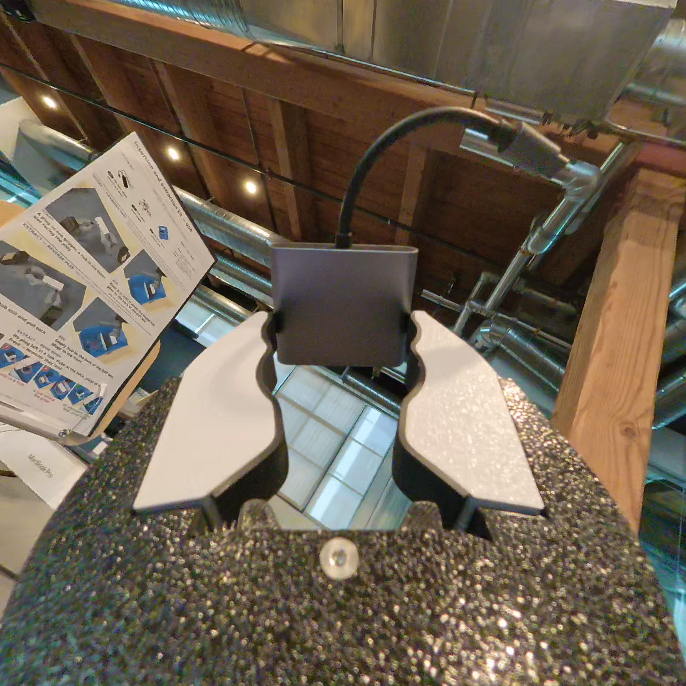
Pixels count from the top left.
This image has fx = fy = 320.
Operator: How far off is the spot at pixel (x=224, y=96) from whoever took this picture?
A) 1.72 meters
B) 3.04 meters
C) 0.97 meters
D) 5.40 meters
Robot: B
Operator: How far off is the spot at pixel (x=318, y=37) from whoever took this picture?
A) 0.67 meters
B) 1.44 meters
Robot: B
Operator: How far off is the spot at pixel (x=654, y=518) from whoever took this picture?
A) 3.77 meters
B) 16.93 meters
C) 7.99 meters
D) 35.86 meters
Robot: A
